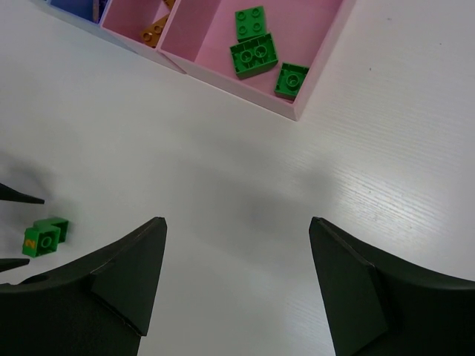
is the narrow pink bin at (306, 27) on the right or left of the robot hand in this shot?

right

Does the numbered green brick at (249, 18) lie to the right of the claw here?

Yes

